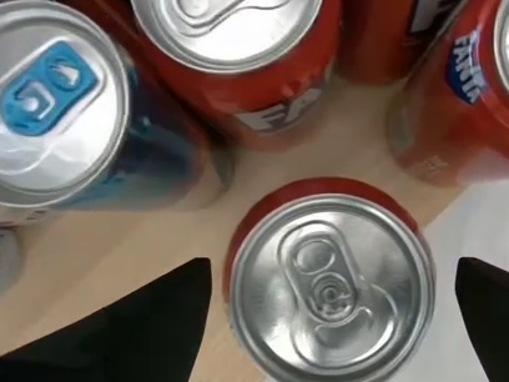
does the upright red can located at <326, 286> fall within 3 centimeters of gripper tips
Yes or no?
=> Yes
